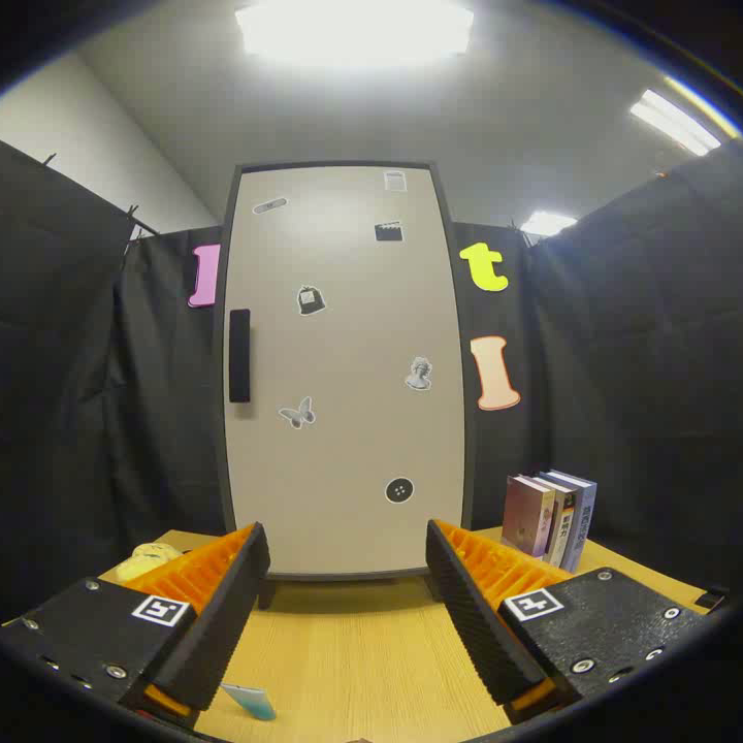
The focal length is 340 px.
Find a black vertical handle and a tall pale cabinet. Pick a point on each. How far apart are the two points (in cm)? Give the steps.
Black vertical handle: pixel (239, 355), depth ≈ 44.7 cm
Tall pale cabinet: pixel (347, 372), depth ≈ 46.1 cm
Difference across the image ≈ 15.0 cm
Depth difference = 46.1 - 44.7 = 1.4 cm
Total distance = √(difference across the image² + depth difference²) = √(15.0² + 1.4²) = 15.1 cm
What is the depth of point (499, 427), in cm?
122.4
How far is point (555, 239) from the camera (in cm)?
113.2
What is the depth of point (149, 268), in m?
1.250
